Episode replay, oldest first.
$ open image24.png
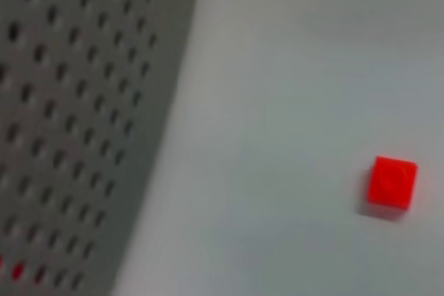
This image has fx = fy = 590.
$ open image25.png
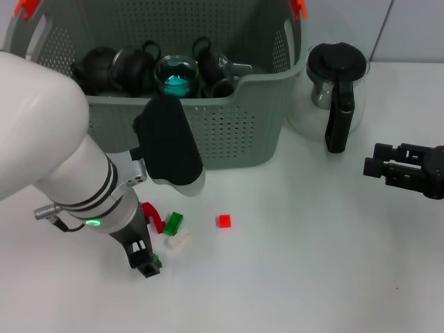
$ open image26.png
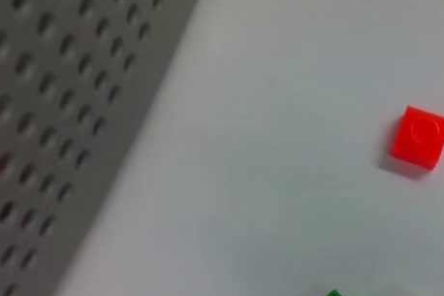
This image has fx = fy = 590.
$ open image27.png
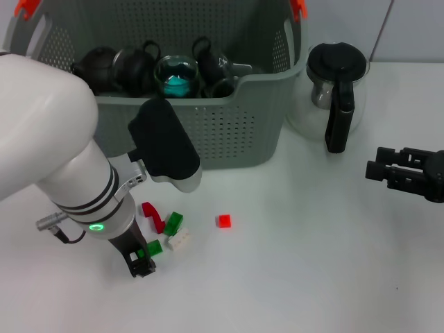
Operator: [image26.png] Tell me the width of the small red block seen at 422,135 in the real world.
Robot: 1.6 cm
